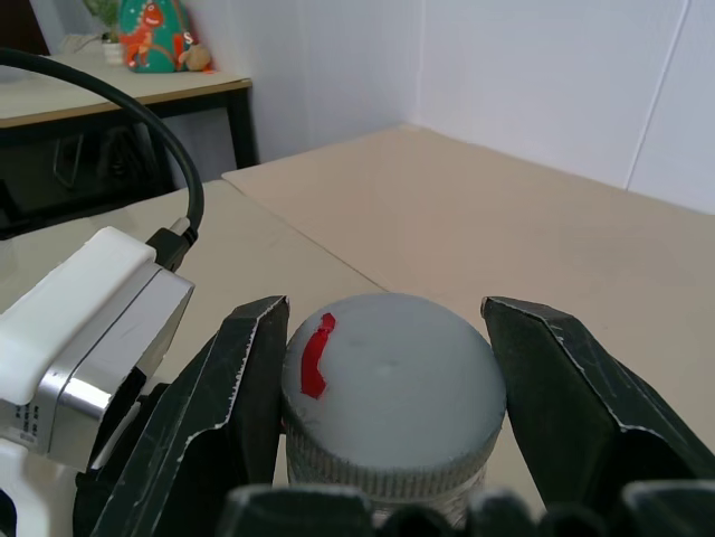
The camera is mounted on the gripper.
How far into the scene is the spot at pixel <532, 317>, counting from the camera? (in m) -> 0.079
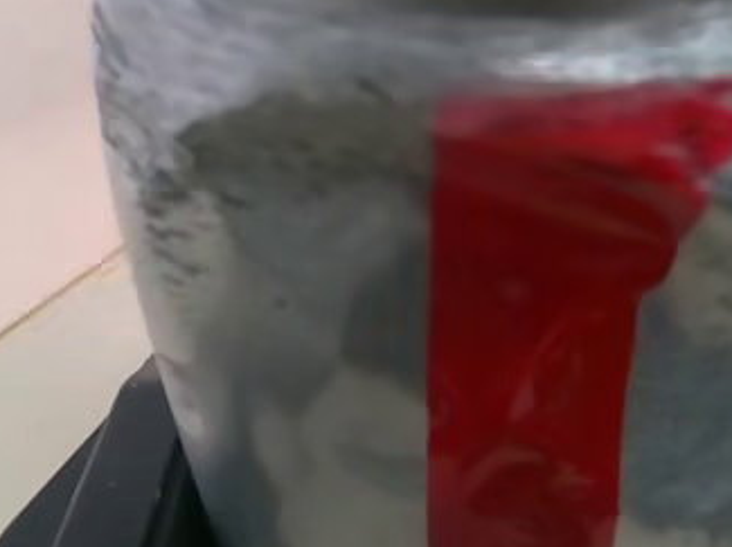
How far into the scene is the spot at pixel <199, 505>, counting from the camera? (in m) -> 0.069
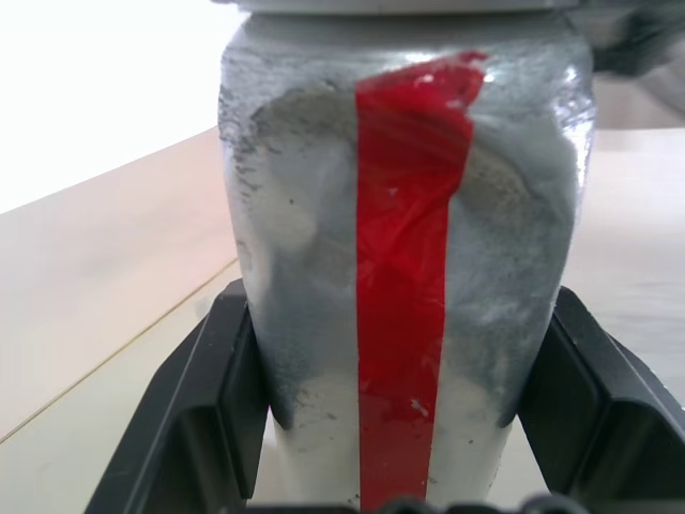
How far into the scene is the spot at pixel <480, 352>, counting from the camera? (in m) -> 0.062
